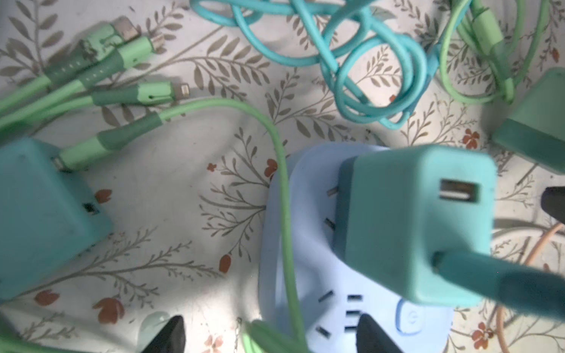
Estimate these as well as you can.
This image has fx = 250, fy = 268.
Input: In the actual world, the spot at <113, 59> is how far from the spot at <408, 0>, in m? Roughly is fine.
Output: 0.17
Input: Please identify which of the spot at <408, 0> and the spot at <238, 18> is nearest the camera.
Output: spot at <238, 18>
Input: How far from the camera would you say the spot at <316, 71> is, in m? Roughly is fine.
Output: 0.14
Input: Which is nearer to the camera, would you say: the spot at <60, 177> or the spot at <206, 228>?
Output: spot at <60, 177>
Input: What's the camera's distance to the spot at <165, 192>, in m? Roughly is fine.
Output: 0.12
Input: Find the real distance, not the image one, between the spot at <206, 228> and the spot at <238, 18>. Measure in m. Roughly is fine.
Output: 0.09
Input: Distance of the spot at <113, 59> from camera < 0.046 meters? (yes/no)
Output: No
